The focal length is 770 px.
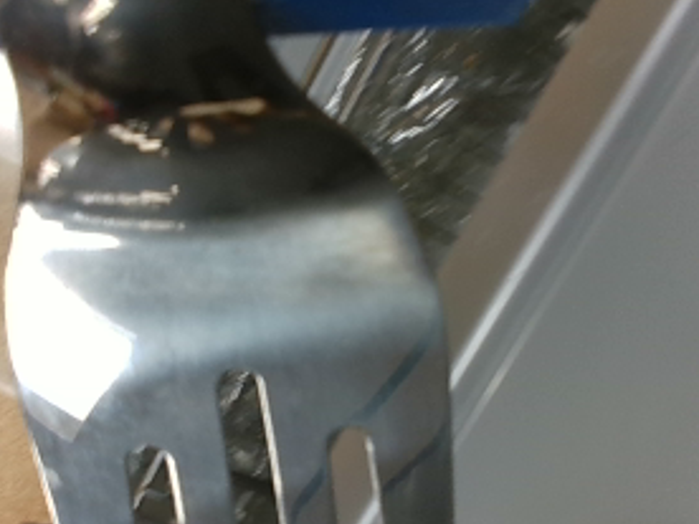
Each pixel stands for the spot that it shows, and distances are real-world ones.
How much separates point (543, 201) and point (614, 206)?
0.65 inches

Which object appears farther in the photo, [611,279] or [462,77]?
[462,77]

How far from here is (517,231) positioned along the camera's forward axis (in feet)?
0.61

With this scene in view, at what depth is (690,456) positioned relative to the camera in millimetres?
210

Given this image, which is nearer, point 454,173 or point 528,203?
point 528,203

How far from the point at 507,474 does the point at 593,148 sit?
0.09 m

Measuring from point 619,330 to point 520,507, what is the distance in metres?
0.05

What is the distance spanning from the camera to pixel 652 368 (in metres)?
0.20

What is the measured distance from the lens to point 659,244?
0.613ft

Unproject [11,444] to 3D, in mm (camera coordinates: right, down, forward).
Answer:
(-188, 102, 439)

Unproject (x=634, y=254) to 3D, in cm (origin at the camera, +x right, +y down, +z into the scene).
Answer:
(6.9, -0.2, 18.6)

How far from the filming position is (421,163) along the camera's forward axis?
349 mm

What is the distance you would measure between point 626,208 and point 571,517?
85 mm

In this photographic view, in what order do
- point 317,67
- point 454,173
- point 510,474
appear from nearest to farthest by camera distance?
point 510,474
point 317,67
point 454,173

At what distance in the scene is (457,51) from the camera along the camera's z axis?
0.34 meters

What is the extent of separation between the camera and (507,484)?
0.659ft

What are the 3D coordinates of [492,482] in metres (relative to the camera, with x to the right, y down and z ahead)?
(0.037, 0.056, 0.200)

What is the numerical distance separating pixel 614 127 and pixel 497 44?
17.4 centimetres

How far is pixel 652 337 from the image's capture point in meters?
0.20

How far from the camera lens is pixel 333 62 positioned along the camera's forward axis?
1.041 ft

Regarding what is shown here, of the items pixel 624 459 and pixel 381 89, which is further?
pixel 381 89

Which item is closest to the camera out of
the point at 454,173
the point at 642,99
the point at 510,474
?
the point at 642,99

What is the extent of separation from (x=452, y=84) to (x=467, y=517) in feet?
0.66
